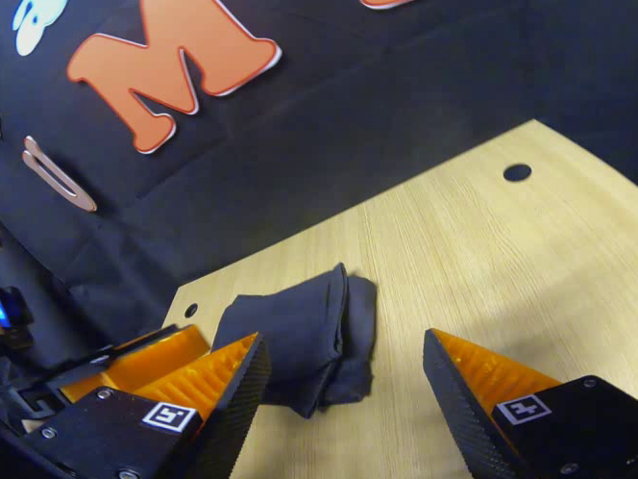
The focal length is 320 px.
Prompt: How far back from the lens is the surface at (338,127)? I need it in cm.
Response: 50.1 cm.

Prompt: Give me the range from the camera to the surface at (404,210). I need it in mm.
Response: 580 mm.

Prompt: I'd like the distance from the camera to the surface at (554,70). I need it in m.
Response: 0.348 m.

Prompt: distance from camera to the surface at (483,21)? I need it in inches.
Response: 12.3 in.

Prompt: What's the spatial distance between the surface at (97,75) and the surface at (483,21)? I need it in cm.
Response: 67.1 cm.

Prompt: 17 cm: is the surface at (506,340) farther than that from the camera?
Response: Yep.

